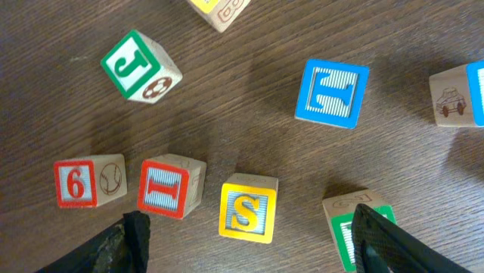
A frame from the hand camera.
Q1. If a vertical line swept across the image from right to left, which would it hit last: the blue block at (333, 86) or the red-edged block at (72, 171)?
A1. the red-edged block

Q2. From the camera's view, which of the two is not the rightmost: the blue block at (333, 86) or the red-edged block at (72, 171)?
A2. the red-edged block

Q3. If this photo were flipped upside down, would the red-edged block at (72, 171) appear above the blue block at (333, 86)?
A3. yes

